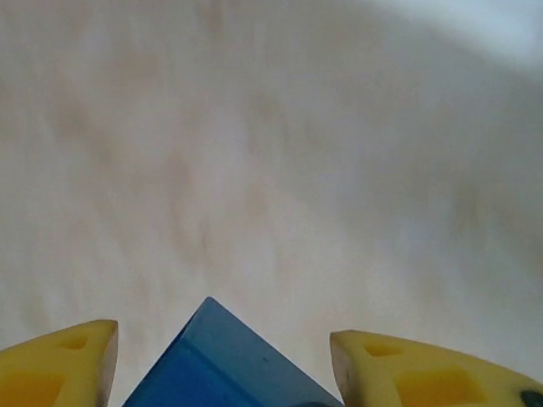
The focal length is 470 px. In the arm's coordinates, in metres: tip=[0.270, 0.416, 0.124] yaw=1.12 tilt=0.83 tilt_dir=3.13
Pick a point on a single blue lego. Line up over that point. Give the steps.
Single blue lego: at (216, 394)
Going straight down, the gripper lands at: (207, 344)
Gap right in the picture ~ 0.010 m
Gap up in the picture ~ -0.006 m
Picture right, in the arm's axes = (cos(yaw), sin(yaw)) = (cos(1.12), sin(1.12)) = (0.436, 0.900)
Picture up, in the arm's axes = (-sin(yaw), cos(yaw)) = (-0.900, 0.436)
Move = gap right * picture right + gap up * picture up = 0.010 * (0.436, 0.900) + (-0.006) * (-0.900, 0.436) = (0.010, 0.006) m
Goal = tip + move = (0.270, 0.416) + (0.010, 0.006) = (0.280, 0.422) m
Length of the move = sqrt(0.010**2 + 0.006**2) = 0.012 m
Lined up already (within 0.02 m)? 0.012 < 0.02, so yes
